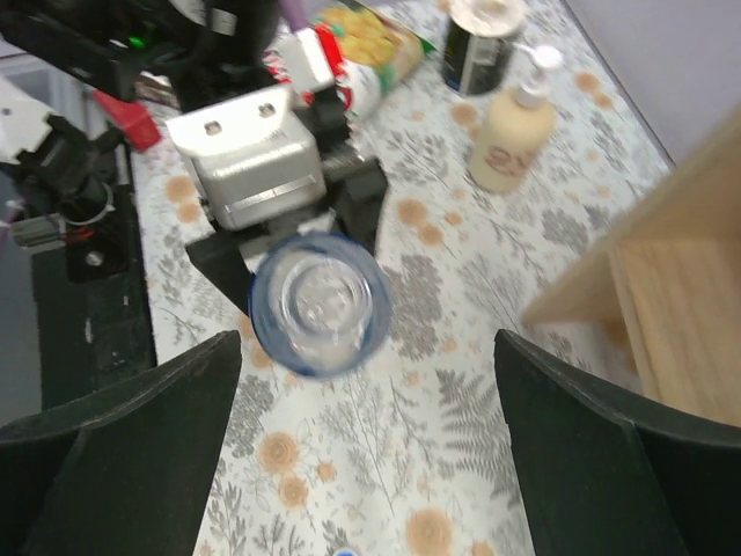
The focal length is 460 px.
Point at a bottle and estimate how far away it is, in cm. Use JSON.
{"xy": [518, 124], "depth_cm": 49.2}
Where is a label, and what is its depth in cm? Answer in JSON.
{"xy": [227, 20], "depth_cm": 19.4}
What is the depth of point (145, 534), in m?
0.087
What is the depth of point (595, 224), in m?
0.586
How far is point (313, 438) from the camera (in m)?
0.481
